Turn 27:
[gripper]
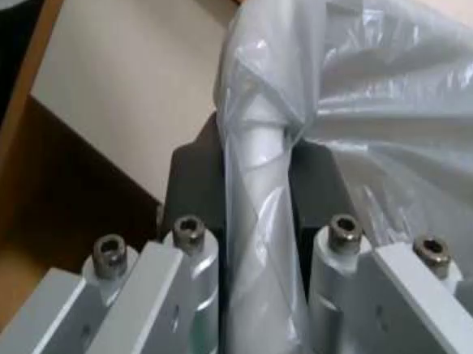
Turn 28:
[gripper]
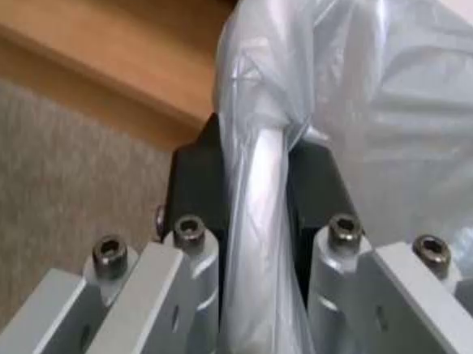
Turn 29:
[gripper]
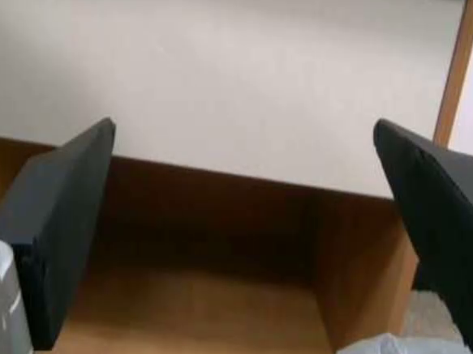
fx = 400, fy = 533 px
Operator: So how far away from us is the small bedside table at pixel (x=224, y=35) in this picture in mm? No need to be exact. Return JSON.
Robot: {"result_mm": 285}
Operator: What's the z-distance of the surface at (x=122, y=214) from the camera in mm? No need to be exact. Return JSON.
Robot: {"result_mm": 649}
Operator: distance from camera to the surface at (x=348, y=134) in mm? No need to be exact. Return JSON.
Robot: {"result_mm": 315}
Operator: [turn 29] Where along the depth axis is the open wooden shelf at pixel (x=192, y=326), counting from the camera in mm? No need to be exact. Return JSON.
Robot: {"result_mm": 503}
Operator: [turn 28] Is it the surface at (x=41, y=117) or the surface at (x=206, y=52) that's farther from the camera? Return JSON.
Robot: {"result": "surface at (x=206, y=52)"}
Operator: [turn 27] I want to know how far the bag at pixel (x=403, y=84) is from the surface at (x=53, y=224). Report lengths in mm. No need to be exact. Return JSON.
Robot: {"result_mm": 514}
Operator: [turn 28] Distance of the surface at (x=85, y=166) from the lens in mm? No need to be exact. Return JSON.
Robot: {"result_mm": 399}
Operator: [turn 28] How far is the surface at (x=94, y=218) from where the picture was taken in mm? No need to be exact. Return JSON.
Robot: {"result_mm": 383}
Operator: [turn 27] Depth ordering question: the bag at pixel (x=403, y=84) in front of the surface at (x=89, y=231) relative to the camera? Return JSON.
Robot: {"result": true}
